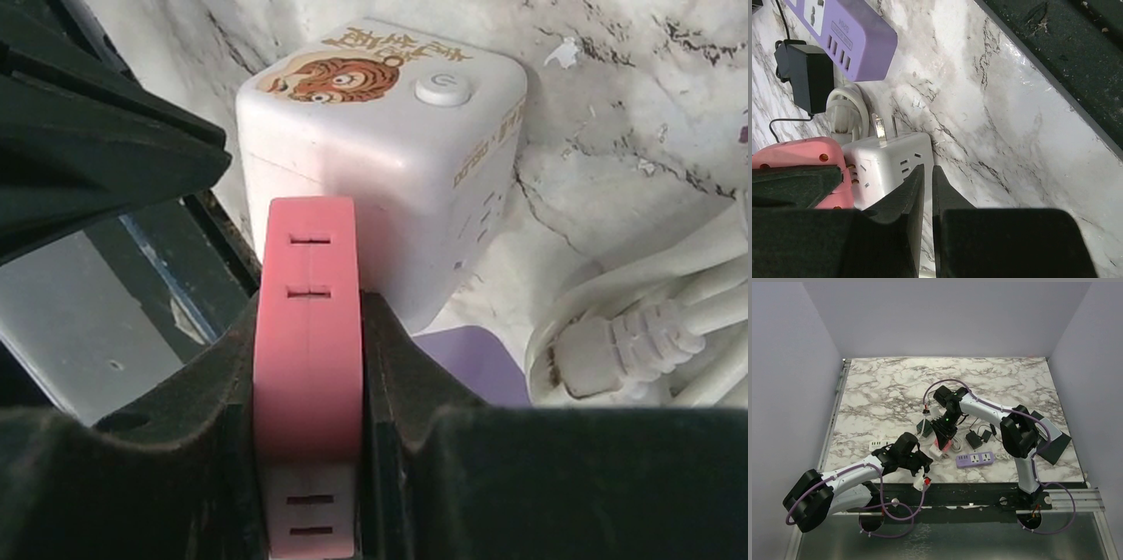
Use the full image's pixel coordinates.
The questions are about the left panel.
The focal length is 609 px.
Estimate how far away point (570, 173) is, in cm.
16.5
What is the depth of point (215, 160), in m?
0.177
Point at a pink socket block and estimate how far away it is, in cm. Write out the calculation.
Position in the image: (306, 258)
Opposite edges: (307, 197), (307, 559)
Size in the image = 559 - 197 = 362 px
Actual size ≈ 6.5 cm
Distance = focal length · actual size / size in the image = 609 · 6.5 / 362 = 10.9 cm
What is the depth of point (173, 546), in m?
0.054
